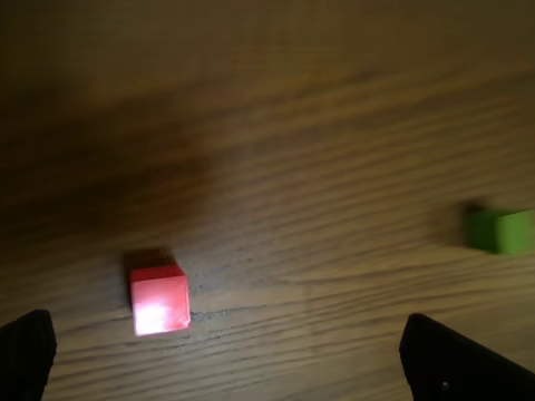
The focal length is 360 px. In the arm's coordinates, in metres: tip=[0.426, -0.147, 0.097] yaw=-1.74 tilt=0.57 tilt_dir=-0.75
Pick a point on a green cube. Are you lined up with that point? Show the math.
Green cube: pixel (499, 228)
Spot straight below the gripper: (179, 276)
Error right in the image ≈ 0.205 m
Error up in the image ≈ 0.020 m
Image right, in the arm's axes = (cos(yaw), sin(yaw)) = (cos(-1.74), sin(-1.74)) = (-0.168, -0.986)
Image up, in the arm's axes = (-sin(yaw), cos(yaw)) = (0.986, -0.168)
Move = error right · image right + error up · image up = 0.205 · (-0.168, -0.986) + 0.020 · (0.986, -0.168) = (-0.015, -0.205) m
New position = tip + move = (0.426, -0.147) + (-0.015, -0.205) = (0.411, -0.352) m
Distance to move = √((-0.015)² + (-0.205)²) = 0.206 m
Lined up (within 0.02 m)? 0.206 ≥ 0.02, so no
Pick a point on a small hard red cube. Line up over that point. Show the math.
Small hard red cube: pixel (159, 283)
Spot straight below the gripper: (179, 276)
Error right in the image ≈ -0.010 m
Error up in the image ≈ -0.003 m
Image right, in the arm's axes = (cos(yaw), sin(yaw)) = (cos(-1.74), sin(-1.74)) = (-0.168, -0.986)
Image up, in the arm's axes = (-sin(yaw), cos(yaw)) = (0.986, -0.168)
Move = error right · image right + error up · image up = -0.010 · (-0.168, -0.986) + (-0.003) · (0.986, -0.168) = (-0.001, 0.010) m
New position = tip + move = (0.426, -0.147) + (-0.001, 0.010) = (0.425, -0.137) m
Distance to move = √((-0.001)² + 0.010²) = 0.010 m
Lined up before the move (within 0.02 m)? 0.010 < 0.02, so yes
